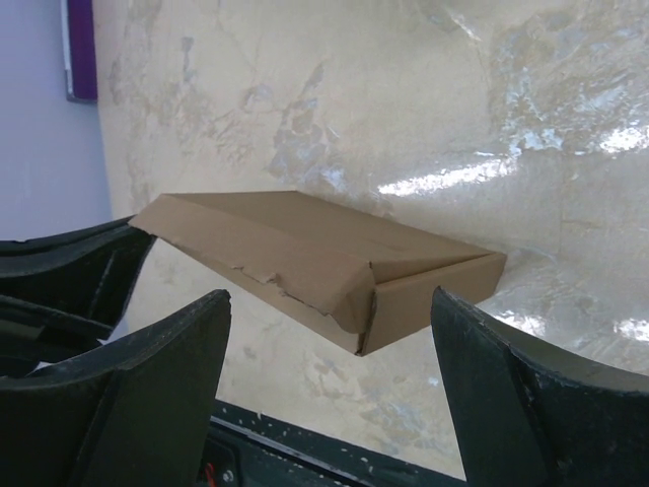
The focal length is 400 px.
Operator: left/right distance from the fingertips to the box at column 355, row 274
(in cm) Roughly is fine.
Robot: 1cm right
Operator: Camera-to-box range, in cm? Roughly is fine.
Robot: 15cm
